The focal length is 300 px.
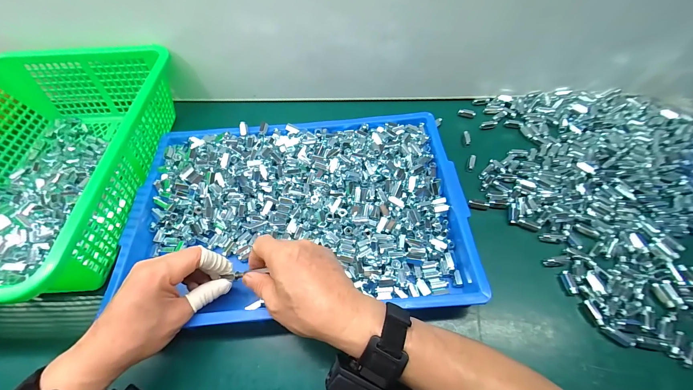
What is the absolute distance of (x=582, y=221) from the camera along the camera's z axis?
15.77 inches

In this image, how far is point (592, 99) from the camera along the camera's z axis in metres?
0.510

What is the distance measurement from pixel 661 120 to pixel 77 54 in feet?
3.091

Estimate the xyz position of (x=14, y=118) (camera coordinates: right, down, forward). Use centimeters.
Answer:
(-55.2, -12.8, 49.7)

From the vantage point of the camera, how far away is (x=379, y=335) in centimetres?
25.3

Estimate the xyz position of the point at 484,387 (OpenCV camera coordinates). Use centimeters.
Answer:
(10.9, 15.2, 23.7)

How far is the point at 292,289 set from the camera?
27.1 centimetres

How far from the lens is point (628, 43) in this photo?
0.452m

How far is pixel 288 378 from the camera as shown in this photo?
1.063ft

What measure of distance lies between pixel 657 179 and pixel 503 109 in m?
0.234

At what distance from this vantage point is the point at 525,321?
346 millimetres

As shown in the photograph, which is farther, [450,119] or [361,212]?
[450,119]

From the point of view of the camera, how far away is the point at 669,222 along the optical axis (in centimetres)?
39.4

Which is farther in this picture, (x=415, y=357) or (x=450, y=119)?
(x=450, y=119)

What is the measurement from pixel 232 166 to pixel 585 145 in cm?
53.7

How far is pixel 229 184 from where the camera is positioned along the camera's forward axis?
41.9 centimetres

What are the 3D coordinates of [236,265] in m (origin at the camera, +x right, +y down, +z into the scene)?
(-0.144, 0.093, 0.391)

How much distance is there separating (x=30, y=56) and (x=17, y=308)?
39.0cm

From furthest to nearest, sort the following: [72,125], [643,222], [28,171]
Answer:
1. [72,125]
2. [28,171]
3. [643,222]

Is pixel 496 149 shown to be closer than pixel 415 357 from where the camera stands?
No

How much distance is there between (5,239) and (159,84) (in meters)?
0.289

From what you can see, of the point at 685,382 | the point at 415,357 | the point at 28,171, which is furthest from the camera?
the point at 28,171

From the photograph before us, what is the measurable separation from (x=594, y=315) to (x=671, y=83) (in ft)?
1.375
